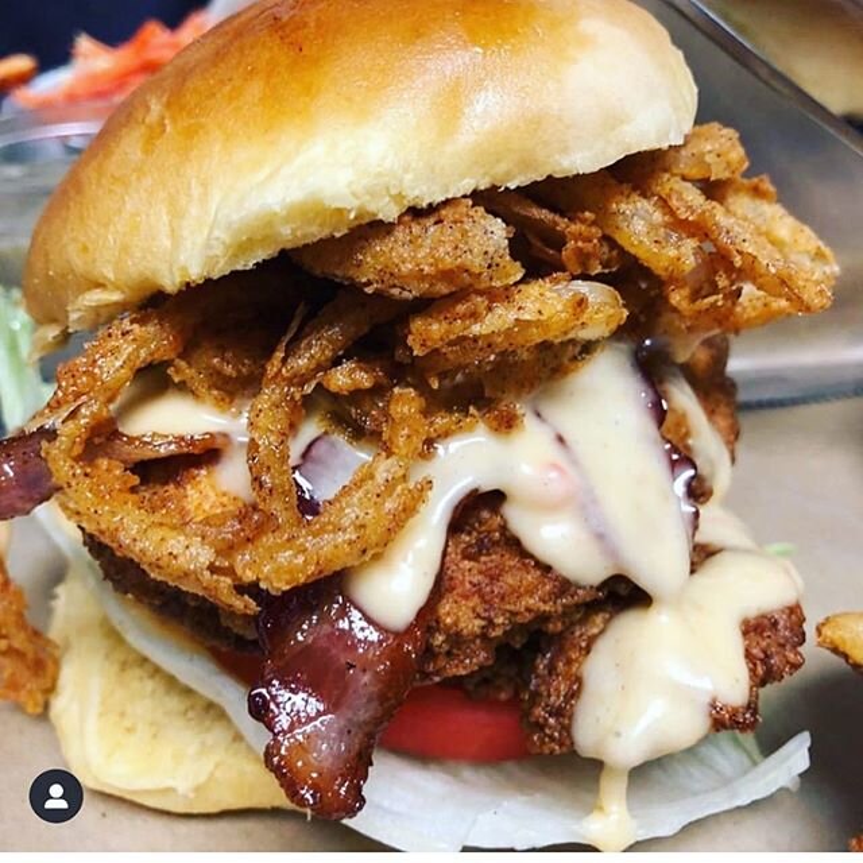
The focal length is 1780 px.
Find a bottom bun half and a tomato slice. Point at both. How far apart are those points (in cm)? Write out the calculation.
Bottom bun half: at (144, 723), depth: about 29.6 cm
Tomato slice: at (432, 720), depth: about 28.3 cm
Gap across the image: about 4.8 cm
Depth gap = 29.6 - 28.3 = 1.3 cm
Distance = sqrt(gap across the image^2 + depth gap^2) = sqrt(4.8^2 + 1.3^2) = 5.0 cm
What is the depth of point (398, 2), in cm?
25.5
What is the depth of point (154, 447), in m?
0.27
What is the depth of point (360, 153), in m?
0.24
